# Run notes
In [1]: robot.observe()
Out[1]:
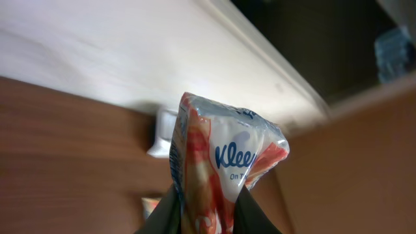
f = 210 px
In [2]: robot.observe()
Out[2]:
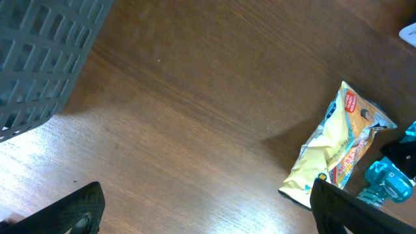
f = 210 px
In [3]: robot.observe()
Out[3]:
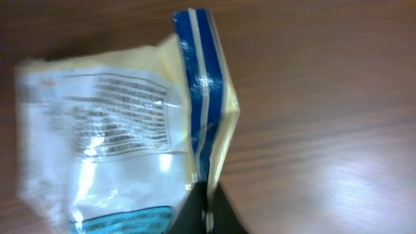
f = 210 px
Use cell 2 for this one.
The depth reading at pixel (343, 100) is 314 mm.
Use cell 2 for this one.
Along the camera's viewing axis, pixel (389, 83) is 353 mm out.
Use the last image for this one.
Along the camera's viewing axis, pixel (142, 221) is 213 mm out.
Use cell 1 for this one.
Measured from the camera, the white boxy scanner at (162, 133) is 570 mm away.
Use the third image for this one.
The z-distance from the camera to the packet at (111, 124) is 201 mm.
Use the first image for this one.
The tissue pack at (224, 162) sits 79 mm from the camera.
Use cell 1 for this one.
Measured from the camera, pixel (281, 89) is 668 mm away.
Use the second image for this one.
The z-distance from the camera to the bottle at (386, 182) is 336 mm.
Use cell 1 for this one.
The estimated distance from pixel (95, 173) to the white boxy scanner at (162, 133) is 185 mm.
